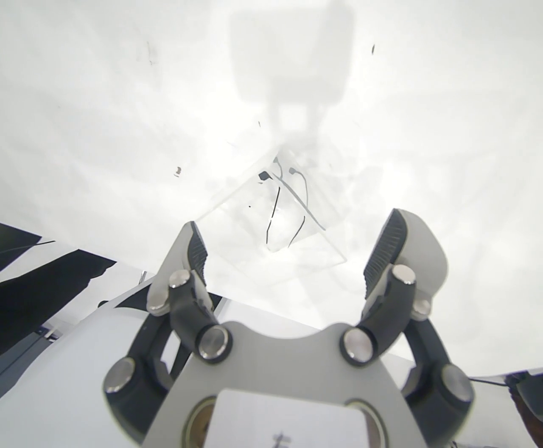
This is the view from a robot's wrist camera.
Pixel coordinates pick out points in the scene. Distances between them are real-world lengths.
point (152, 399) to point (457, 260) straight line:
23 centimeters
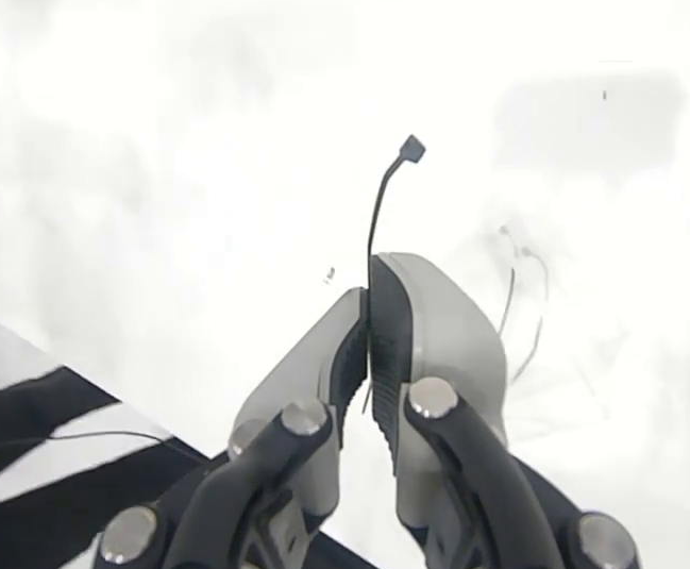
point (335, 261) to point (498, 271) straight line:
9 centimeters
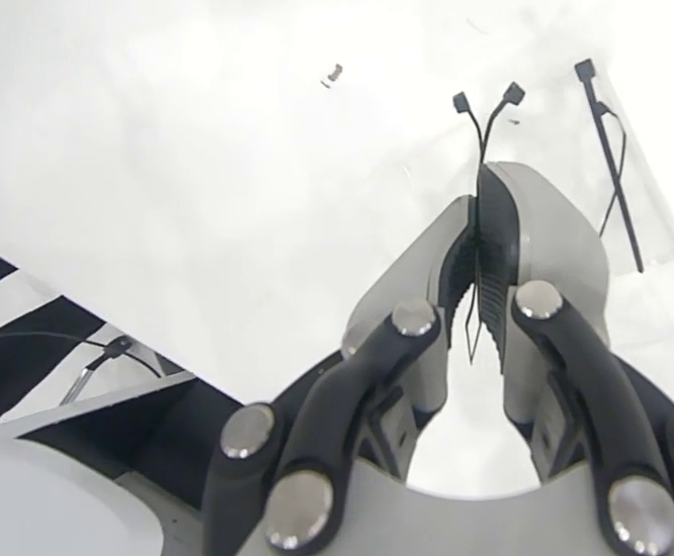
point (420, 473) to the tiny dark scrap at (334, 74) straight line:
21 centimeters
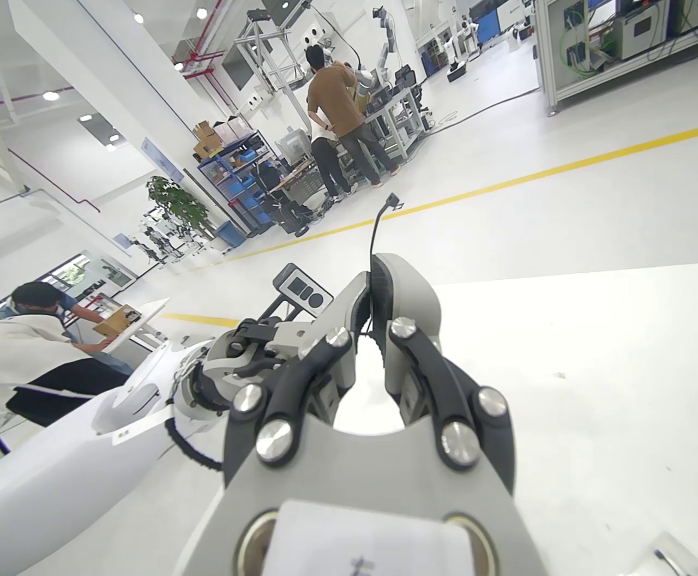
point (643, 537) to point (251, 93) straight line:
771 centimeters
